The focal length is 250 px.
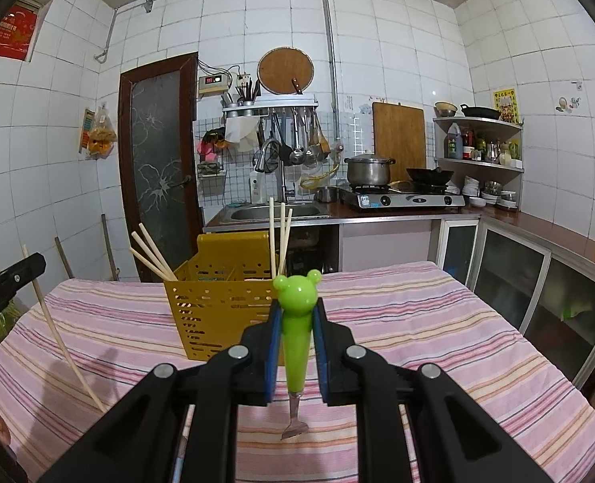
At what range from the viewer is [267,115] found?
1380 millimetres

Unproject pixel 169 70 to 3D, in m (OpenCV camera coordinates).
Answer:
(-0.896, -1.206, 1.243)

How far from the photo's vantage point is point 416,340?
314mm

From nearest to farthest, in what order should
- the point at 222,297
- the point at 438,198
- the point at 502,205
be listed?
the point at 222,297 → the point at 438,198 → the point at 502,205

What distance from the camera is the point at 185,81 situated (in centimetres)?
129.0

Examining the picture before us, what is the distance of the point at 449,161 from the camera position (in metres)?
1.581

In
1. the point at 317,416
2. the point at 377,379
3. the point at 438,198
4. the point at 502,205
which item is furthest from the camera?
the point at 502,205

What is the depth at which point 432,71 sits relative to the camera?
1.403 meters

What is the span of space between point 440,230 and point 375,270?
880 millimetres

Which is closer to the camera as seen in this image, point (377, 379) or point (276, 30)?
point (377, 379)

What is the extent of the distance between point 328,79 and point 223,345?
167.4cm

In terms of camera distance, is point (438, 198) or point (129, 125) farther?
point (129, 125)

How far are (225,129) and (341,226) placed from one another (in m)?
0.897

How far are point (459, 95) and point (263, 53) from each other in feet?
5.269

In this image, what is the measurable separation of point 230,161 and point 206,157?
0.158m

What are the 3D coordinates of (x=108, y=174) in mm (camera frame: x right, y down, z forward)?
(-1435, -511, 1409)

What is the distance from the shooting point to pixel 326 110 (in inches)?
57.30

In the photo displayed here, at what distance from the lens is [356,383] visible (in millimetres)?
64

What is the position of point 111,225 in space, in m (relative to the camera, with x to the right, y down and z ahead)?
(-1.463, -0.124, 1.531)

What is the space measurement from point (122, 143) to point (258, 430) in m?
1.934

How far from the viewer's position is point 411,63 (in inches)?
54.24

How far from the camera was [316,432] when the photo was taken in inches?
7.75

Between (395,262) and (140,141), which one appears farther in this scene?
(140,141)
